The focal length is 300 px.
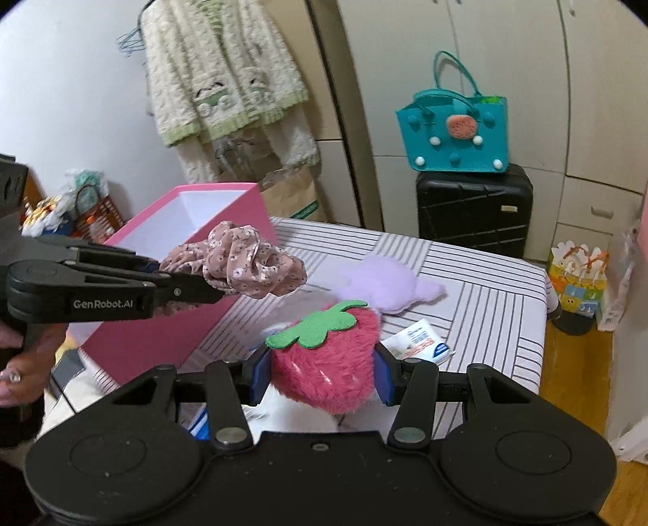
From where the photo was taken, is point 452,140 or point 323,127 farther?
point 323,127

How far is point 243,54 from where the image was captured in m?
0.827

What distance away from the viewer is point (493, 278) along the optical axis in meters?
0.305

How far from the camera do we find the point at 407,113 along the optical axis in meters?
0.699

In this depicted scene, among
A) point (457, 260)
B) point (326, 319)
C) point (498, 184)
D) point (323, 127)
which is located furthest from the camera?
point (323, 127)

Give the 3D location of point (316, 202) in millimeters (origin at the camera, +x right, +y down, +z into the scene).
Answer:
(-14, -340, 1277)

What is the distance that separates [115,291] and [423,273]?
0.309 meters

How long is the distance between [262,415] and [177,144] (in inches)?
36.36

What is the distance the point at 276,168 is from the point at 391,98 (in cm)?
72.9

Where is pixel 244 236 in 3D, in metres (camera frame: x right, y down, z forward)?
(-0.046, -0.028, 0.181)

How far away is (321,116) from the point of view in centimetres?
113.8

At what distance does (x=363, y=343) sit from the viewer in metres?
0.130

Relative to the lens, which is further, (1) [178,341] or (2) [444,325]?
(1) [178,341]

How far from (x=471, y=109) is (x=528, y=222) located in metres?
0.349

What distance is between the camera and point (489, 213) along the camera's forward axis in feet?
2.393

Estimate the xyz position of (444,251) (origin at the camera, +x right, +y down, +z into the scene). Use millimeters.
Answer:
(156, -36, 355)

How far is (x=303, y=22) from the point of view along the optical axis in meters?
0.837

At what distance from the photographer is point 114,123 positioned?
41.66 inches

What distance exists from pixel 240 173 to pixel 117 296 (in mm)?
1504

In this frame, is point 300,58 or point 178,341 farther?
point 300,58

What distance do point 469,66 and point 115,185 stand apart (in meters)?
1.544

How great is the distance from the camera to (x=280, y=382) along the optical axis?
0.429 feet

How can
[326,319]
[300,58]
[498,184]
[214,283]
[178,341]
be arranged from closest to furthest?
[326,319]
[214,283]
[178,341]
[498,184]
[300,58]
